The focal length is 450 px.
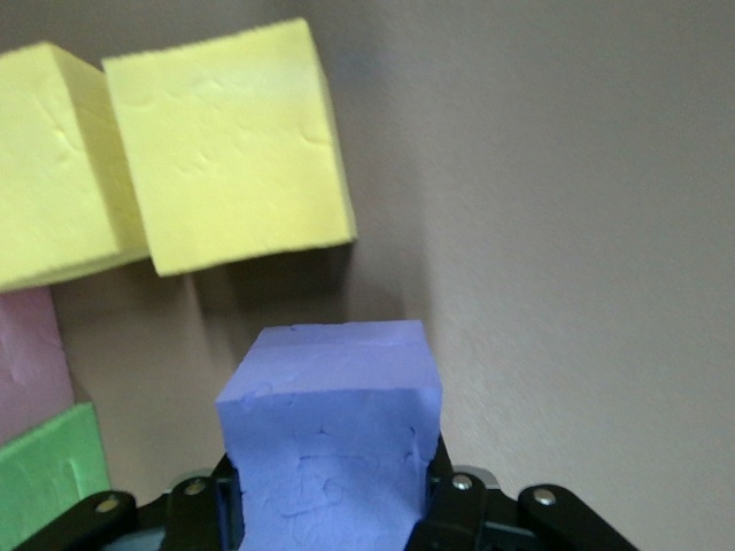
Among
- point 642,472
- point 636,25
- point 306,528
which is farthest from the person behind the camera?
point 642,472

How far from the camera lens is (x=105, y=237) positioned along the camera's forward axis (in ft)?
0.438

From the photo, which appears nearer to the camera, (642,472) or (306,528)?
(306,528)

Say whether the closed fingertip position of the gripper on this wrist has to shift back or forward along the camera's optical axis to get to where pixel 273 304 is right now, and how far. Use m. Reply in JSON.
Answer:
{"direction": "forward", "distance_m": 0.030}

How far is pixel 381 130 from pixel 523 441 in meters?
0.151

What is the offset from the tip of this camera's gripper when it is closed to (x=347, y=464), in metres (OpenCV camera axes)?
(0.005, -0.009, -0.044)

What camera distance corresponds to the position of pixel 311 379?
12.3cm

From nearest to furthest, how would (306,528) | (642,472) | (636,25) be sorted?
1. (306,528)
2. (636,25)
3. (642,472)

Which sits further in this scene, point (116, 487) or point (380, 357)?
point (116, 487)

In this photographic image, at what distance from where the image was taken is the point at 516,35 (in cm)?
18.1

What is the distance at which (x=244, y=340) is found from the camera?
0.196 meters

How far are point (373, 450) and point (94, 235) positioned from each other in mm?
104

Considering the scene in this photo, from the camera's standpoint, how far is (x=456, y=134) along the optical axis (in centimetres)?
18.6

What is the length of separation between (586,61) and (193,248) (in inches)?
6.73

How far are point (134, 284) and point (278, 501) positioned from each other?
0.121 m

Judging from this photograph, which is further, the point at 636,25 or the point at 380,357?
the point at 636,25

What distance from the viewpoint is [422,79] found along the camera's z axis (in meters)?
0.184

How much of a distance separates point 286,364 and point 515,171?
0.124 meters

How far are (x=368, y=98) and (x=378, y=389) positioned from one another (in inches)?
4.91

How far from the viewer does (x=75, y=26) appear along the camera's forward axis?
0.598 ft

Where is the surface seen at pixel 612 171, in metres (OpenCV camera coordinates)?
(0.103, -0.045, 0.187)

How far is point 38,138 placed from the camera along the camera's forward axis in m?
0.129

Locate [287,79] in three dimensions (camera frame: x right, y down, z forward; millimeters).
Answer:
(-24, -57, 127)

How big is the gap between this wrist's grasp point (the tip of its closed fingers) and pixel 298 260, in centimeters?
7.6

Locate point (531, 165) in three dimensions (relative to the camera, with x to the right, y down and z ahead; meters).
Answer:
(0.068, -0.047, 0.187)

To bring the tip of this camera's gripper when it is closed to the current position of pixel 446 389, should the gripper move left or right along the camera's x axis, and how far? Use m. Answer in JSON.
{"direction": "right", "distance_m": 0.045}

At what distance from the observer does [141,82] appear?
0.417ft
